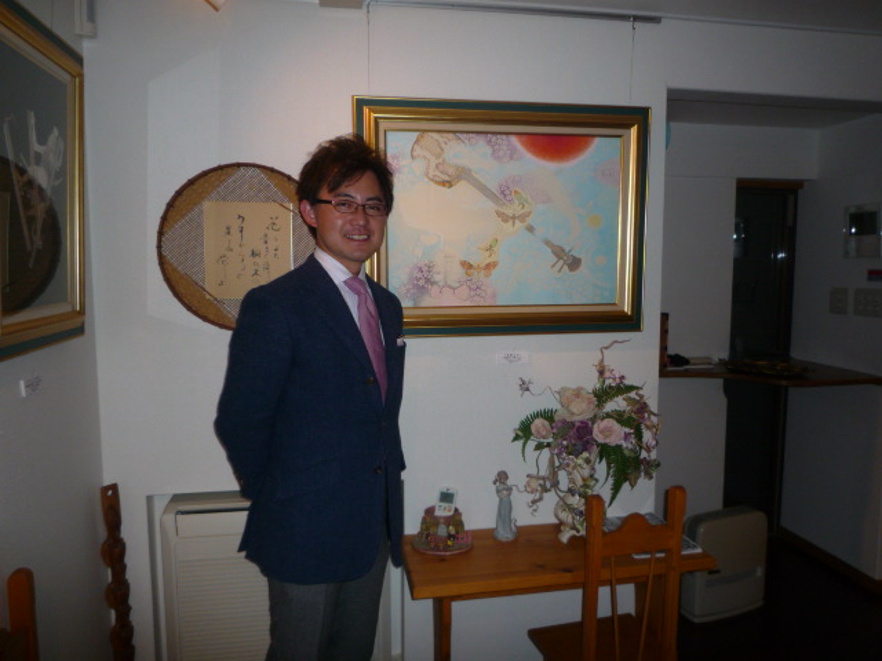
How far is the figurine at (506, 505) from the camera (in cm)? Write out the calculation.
Opposite edges: (504, 470), (506, 542)
True size: about 22.1 cm
Apparent size = sqrt((506 - 504)^2 + (542 - 470)^2) = 72 px
Focal length: about 640 px
Distance from the camera = focal length * true size / apparent size = 640 * 22.1 / 72 = 196.4 cm
